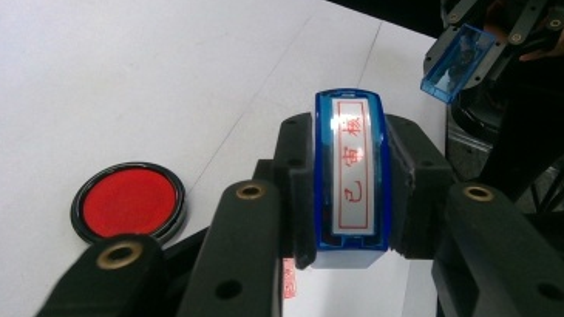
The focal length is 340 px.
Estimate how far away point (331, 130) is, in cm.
10.4
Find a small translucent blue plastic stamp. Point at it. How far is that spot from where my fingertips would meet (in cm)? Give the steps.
Where the fingertips would meet: pixel (337, 160), depth: about 10.8 cm
Small translucent blue plastic stamp: pixel (444, 81), depth: about 20.8 cm
Forward = object depth - fingertip depth = 20.8 - 10.8 = 10.0 cm
Right of the fingertips: about 7.1 cm
Down from the fingertips: about -5.4 cm
Straight-line distance = sqrt(forward^2 + right^2 + down^2) = sqrt(10.0^2 + 7.1^2 + (-5.4)^2) = 13.4 cm
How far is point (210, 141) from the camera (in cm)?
28.6
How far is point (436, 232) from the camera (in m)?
0.09
